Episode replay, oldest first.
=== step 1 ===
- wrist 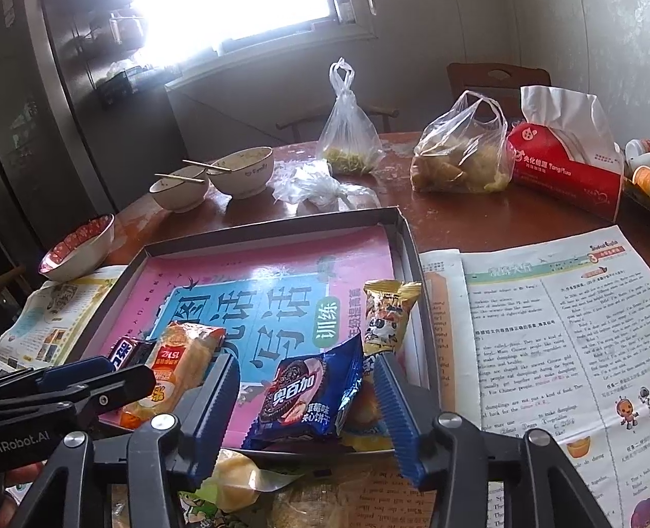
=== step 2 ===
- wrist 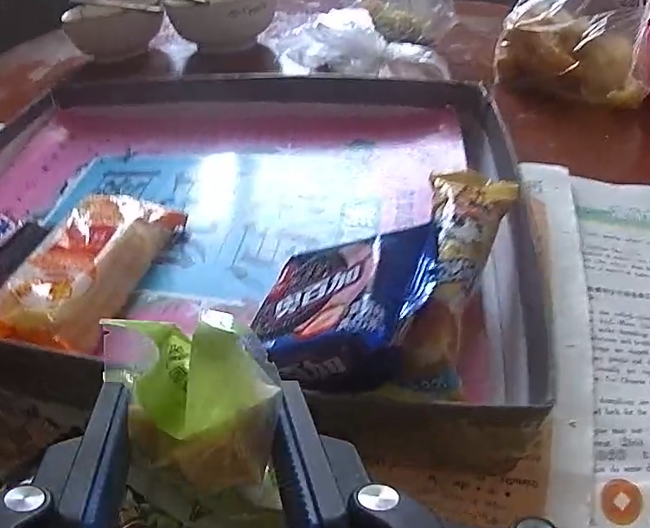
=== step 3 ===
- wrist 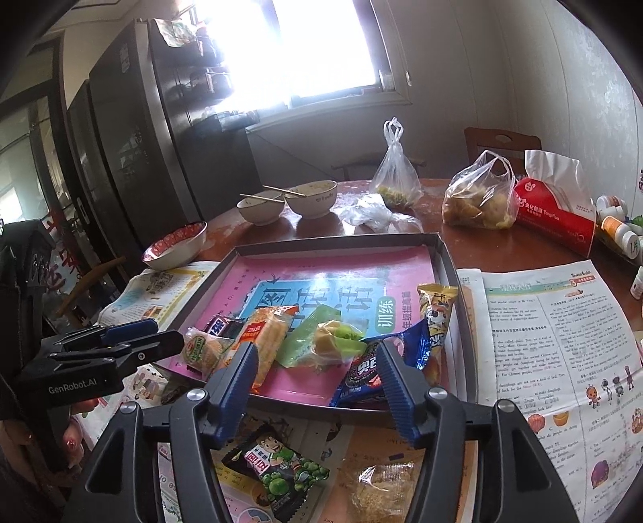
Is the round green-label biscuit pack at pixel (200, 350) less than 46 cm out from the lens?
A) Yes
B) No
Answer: A) Yes
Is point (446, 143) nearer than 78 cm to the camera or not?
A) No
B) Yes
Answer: A) No
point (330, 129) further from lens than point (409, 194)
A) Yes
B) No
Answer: A) Yes
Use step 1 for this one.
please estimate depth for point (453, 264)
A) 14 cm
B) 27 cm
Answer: B) 27 cm
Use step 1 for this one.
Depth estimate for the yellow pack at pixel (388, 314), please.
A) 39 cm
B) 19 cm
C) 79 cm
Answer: B) 19 cm
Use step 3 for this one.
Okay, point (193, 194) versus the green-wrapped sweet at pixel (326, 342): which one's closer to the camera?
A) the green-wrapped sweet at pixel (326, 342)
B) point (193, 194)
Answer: A) the green-wrapped sweet at pixel (326, 342)
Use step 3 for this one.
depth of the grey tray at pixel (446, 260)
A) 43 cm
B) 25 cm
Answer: B) 25 cm
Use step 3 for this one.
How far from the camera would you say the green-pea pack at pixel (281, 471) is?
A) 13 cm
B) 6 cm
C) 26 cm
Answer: A) 13 cm
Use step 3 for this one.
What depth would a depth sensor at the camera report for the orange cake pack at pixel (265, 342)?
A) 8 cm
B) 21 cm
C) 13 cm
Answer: B) 21 cm
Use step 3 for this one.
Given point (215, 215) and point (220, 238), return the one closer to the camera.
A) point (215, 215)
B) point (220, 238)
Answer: B) point (220, 238)
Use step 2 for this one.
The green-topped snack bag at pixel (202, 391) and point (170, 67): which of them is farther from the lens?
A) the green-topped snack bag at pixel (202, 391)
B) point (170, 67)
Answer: B) point (170, 67)
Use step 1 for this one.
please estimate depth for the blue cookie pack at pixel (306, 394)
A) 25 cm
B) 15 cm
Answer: B) 15 cm
